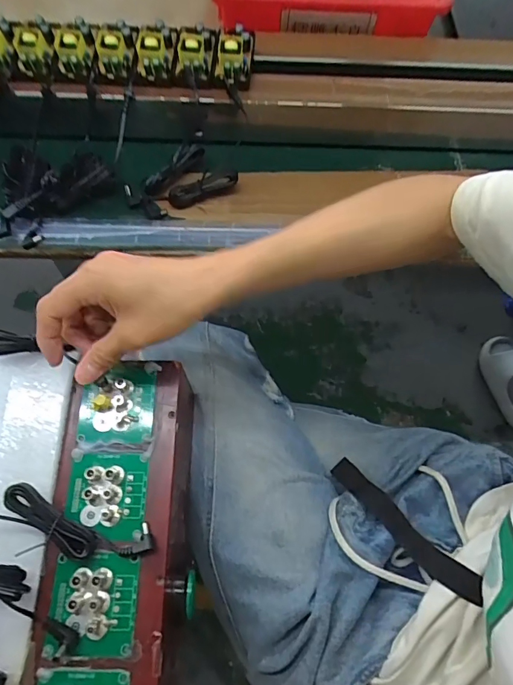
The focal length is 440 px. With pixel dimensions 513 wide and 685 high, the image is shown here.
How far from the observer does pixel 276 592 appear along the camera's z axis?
41.3cm

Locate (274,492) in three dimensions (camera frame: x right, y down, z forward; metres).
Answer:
(0.018, 0.154, 0.448)

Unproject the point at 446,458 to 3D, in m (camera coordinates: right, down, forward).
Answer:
(0.220, 0.134, 0.505)

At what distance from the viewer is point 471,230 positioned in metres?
0.368

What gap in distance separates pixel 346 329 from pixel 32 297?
0.911 meters

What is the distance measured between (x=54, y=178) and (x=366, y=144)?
36.0 cm

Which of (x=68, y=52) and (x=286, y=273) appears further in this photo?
(x=68, y=52)

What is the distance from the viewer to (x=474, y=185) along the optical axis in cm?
36.6

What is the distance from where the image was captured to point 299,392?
1.192 meters

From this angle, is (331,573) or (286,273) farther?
(331,573)

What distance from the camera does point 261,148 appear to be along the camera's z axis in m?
0.540

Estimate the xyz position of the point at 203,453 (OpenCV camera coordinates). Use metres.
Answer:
(-0.058, 0.120, 0.473)

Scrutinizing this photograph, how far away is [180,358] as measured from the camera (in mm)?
507

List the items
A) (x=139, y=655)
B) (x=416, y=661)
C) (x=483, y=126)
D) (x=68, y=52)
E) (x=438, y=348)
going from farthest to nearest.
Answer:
(x=438, y=348) > (x=483, y=126) > (x=68, y=52) > (x=416, y=661) > (x=139, y=655)

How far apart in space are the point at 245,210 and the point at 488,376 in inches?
38.51

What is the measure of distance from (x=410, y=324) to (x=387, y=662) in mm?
996

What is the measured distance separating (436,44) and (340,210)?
14.36 inches

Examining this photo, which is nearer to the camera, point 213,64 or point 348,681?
point 348,681

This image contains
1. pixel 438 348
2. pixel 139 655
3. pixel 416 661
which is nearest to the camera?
pixel 139 655

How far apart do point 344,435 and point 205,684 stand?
0.724 m

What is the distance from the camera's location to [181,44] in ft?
1.630

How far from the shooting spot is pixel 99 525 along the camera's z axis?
0.341 m

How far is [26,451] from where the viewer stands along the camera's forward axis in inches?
14.10
